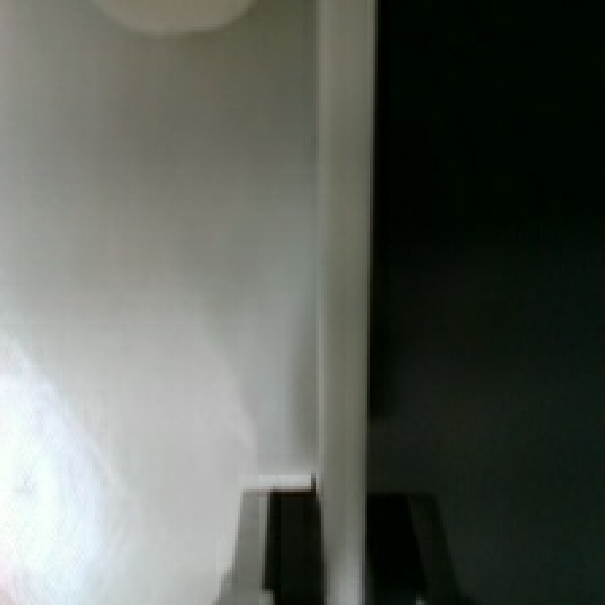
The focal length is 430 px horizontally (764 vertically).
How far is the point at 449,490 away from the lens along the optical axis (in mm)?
118

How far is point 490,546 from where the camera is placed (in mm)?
122
